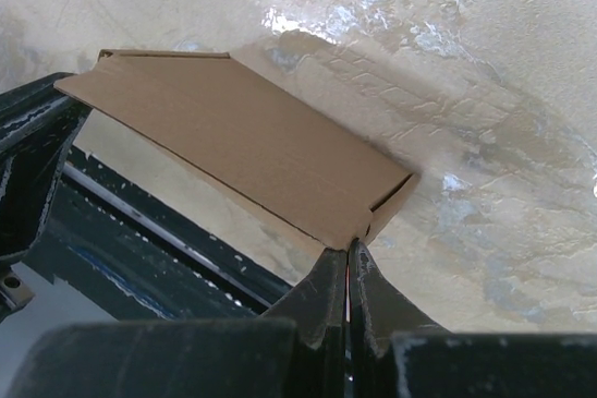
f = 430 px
[request] Please report the left/right offset of the cardboard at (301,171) from the gripper.
[reply] 18 mm to the left
[request] Forward distance along the gripper's pointing direction, fingertips to the cardboard?
(1) 216 mm (2) 30 mm (3) 111 mm (4) 57 mm
[reply] 2
